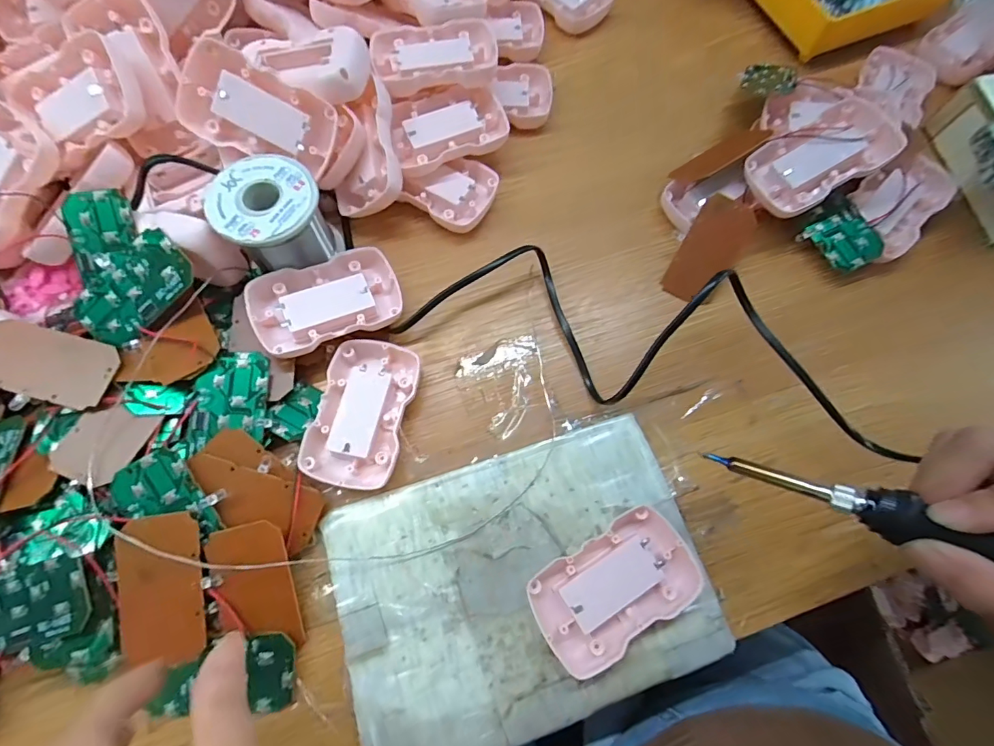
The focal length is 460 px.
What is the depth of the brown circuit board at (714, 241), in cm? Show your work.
Edges: (742, 201), (682, 300)
True span ~ 8.1 cm
Apparent span = sqrt((742 - 682)**2 + (300 - 201)**2) = 116 px
Distance = focal length * true span / apparent span = 460 * 8.1 / 116 = 32.1 cm
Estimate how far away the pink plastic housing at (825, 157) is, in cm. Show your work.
Edges: (753, 197), (889, 116)
True span ~ 11.0 cm
Apparent span = sqrt((889 - 753)**2 + (197 - 116)**2) = 158 px
Distance = focal length * true span / apparent span = 460 * 11.0 / 158 = 32.0 cm
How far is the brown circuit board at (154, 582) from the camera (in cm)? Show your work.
Edges: (158, 515), (167, 664)
True span ~ 7.6 cm
Apparent span = sqrt((167 - 158)**2 + (664 - 515)**2) = 149 px
Distance = focal length * true span / apparent span = 460 * 7.6 / 149 = 23.5 cm
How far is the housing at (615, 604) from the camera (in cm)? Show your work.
Edges: (544, 639), (685, 542)
True span ~ 9.4 cm
Apparent span = sqrt((685 - 544)**2 + (639 - 542)**2) = 171 px
Distance = focal length * true span / apparent span = 460 * 9.4 / 171 = 25.3 cm
